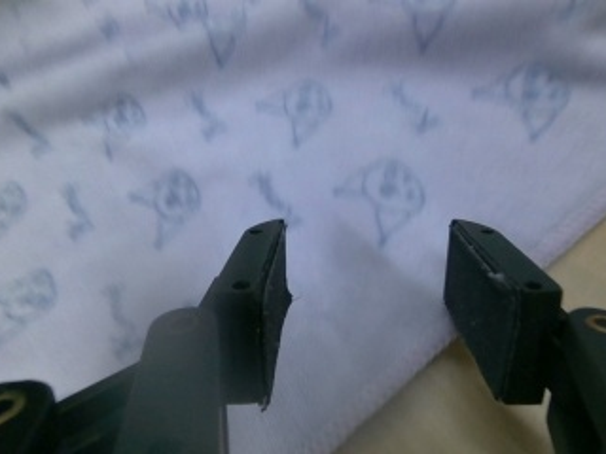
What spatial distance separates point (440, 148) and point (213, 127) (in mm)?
91

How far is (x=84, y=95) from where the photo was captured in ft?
0.64

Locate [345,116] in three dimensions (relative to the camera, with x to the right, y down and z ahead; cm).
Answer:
(1.6, -4.2, 15.5)

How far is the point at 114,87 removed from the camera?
0.632ft

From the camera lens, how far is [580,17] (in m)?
0.13

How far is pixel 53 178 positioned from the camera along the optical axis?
0.18 m

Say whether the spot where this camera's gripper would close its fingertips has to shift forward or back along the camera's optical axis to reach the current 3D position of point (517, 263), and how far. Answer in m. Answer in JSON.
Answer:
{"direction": "back", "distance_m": 0.037}

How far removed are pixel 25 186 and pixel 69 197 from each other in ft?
0.08

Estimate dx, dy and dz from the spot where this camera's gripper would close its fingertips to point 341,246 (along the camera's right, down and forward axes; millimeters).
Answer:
(-5, -3, 9)

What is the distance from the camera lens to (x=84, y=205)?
6.64 inches

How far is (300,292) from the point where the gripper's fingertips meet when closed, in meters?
0.02

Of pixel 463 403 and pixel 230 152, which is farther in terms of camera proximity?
pixel 230 152

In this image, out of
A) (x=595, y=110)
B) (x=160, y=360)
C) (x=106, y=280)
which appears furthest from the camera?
(x=106, y=280)

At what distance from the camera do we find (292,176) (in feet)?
0.48

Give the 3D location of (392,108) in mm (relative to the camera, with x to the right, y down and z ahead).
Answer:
(33, -44, 150)

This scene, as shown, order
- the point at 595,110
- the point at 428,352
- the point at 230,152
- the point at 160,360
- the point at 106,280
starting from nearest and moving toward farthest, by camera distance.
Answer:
the point at 160,360, the point at 428,352, the point at 595,110, the point at 106,280, the point at 230,152

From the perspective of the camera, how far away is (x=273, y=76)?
17.1 centimetres

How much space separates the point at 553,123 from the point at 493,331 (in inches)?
3.31

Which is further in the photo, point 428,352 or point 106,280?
point 106,280

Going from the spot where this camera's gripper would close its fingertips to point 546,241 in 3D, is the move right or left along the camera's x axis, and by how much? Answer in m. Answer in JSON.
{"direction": "right", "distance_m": 0.044}

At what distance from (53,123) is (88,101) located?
0.062ft

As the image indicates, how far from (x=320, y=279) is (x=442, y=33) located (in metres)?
0.11

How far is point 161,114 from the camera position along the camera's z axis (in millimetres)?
180

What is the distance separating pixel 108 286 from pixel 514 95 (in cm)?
15.2

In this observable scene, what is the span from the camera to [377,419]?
8.9cm

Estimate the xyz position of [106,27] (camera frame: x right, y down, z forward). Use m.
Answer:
(-0.096, -0.098, 0.207)

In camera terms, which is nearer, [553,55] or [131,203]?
[553,55]
